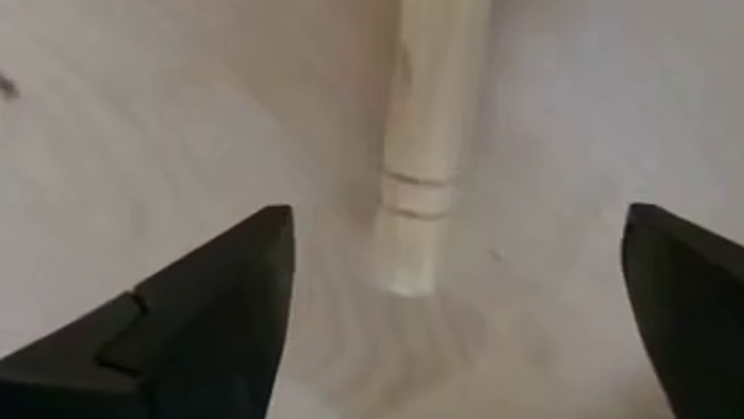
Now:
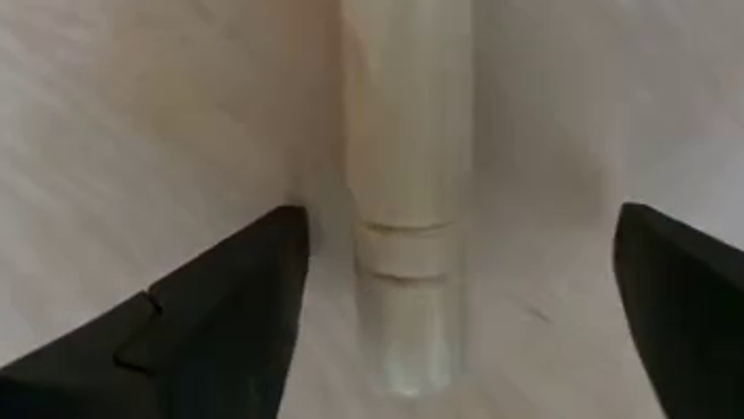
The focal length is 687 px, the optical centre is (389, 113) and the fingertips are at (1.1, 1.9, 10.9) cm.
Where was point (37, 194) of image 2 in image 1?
[159, 128]
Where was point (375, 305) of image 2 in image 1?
[389, 228]
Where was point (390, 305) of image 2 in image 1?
[399, 230]
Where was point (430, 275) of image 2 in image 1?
[431, 213]
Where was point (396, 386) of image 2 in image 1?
[394, 285]
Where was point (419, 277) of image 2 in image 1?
[423, 214]
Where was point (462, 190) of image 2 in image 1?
[463, 160]
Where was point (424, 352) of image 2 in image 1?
[418, 265]
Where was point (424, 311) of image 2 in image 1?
[422, 237]
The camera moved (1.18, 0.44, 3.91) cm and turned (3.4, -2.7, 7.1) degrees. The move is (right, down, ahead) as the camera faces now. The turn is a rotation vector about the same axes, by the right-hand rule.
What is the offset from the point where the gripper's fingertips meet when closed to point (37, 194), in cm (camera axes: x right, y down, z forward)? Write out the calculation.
Match in image 1: (159, 128)
Lens distortion: small
Corrected for the turn = (159, 128) rotated by (-3.4, 2.7, -7.1) degrees = (200, 194)
Disparity in x = 200 - 37 = 163 px
Pixels from centre = 200 - 389 = -189 px
Depth = (focal length * move right - pixels from centre * move ahead) / disparity = (687 * 1.18 - (-189) * 3.91) / 163 = (810.66 - (-738.99)) / 163 = 1549.65 / 163 = 9.5 cm
Right of the camera = (x - centre x) * depth / focal length = (37 - 389) * 9.5 / 687 = -4.9 cm
Down from the camera = (y - centre y) * depth / focal length = (194 - 113) * 9.5 / 687 = 1.1 cm
From the fingertips = (right, down, depth) - fingertips = (-4.9, 1.1, 9.5) - (1.1, 1.9, 10.9) = (-6.0, -0.8, -1.4) cm
If I closed now, would that point be between the fingertips? no
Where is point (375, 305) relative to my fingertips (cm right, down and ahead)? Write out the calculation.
Match in image 1: (389, 228)
Lens distortion: small
Corrected for the turn = (389, 228) rotated by (-3.4, 2.7, -7.1) degrees = (438, 268)
Disparity in x = 438 - 375 = 63 px
Pixels from centre = 438 - 389 = 49 px
Depth = (focal length * move right - pixels from centre * move ahead) / disparity = (687 * 1.18 - 49 * 3.91) / 63 = (810.66 - 191.59) / 63 = 619.07 / 63 = 9.8 cm
Right of the camera = (x - centre x) * depth / focal length = (375 - 389) * 9.8 / 687 = -0.2 cm
Down from the camera = (y - centre y) * depth / focal length = (305 - 113) * 9.8 / 687 = 2.7 cm
From the fingertips = (right, down, depth) - fingertips = (-0.2, 2.7, 9.8) - (1.1, 1.9, 10.9) = (-1.3, 0.8, -1.1) cm
If I closed now, would that point be between the fingertips? yes
